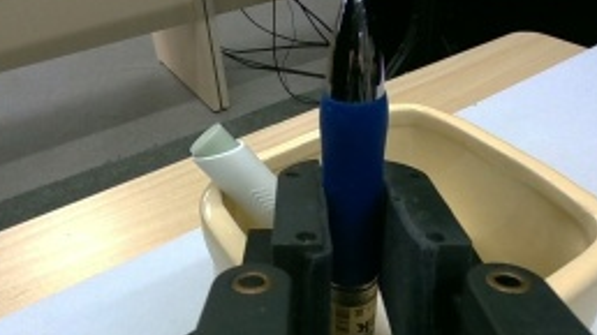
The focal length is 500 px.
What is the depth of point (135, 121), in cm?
178.0
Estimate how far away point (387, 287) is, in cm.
9.5
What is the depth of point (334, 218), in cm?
9.7
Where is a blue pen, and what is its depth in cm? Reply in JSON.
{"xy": [352, 102], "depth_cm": 8.8}
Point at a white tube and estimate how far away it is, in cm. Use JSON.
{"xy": [227, 162], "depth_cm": 12.4}
